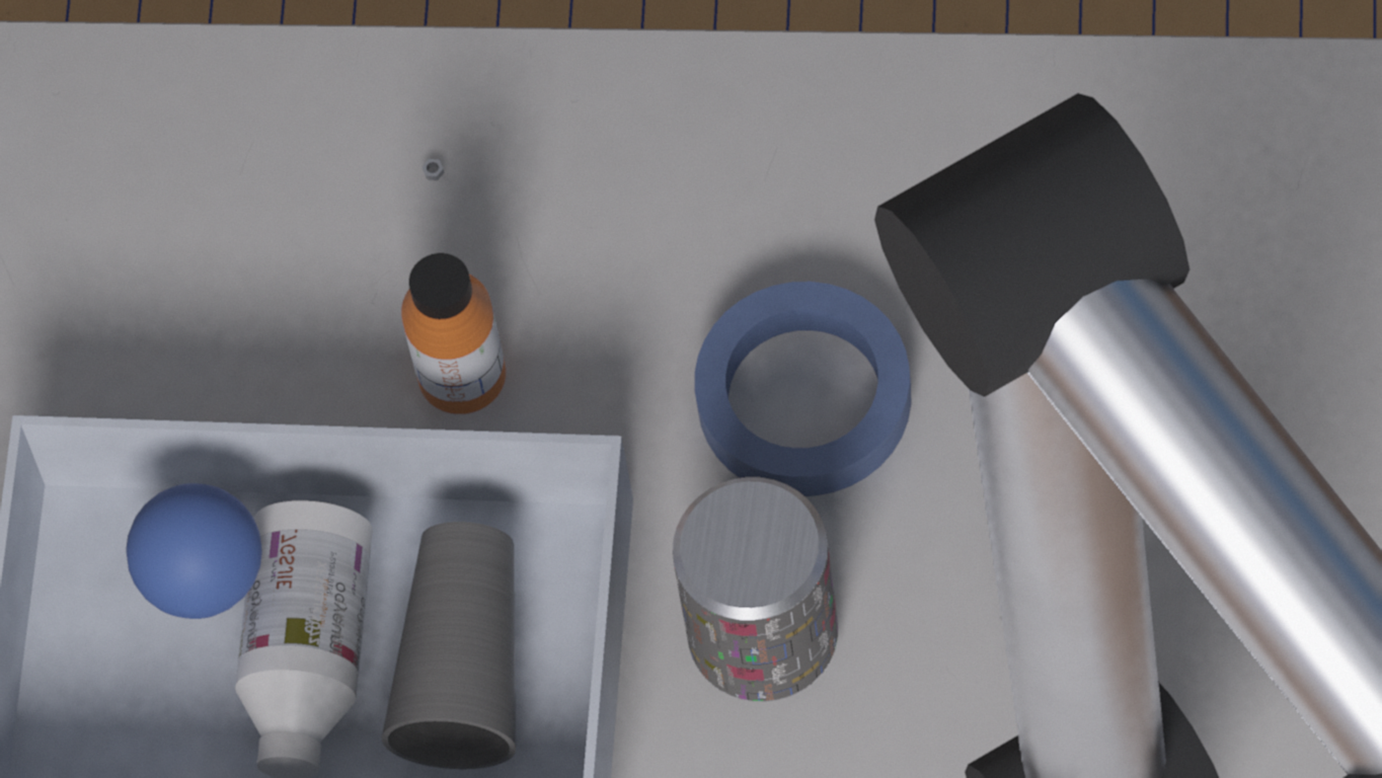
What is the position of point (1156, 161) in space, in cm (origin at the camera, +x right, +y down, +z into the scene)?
(23.6, -11.5, 314.8)

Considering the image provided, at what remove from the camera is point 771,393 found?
310.8 centimetres

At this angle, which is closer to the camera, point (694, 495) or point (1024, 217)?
point (1024, 217)

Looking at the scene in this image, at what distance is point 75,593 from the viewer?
10.122 ft

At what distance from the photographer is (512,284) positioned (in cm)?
314.4

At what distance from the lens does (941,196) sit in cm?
236.3

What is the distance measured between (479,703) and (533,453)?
5.26 inches

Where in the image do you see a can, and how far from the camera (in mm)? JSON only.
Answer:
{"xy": [756, 588], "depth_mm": 2943}

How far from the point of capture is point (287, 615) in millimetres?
3008

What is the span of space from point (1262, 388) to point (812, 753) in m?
0.29

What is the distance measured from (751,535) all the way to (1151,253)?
0.62 metres

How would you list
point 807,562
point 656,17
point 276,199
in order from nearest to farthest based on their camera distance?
point 807,562, point 276,199, point 656,17

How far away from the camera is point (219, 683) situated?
3059 millimetres

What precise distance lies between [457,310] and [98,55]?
0.986 feet

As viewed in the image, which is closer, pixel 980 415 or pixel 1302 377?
pixel 980 415

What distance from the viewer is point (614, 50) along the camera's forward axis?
3198mm

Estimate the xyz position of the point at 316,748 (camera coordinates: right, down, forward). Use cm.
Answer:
(-18.1, 17.4, 300.2)

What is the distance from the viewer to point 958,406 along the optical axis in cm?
309.8
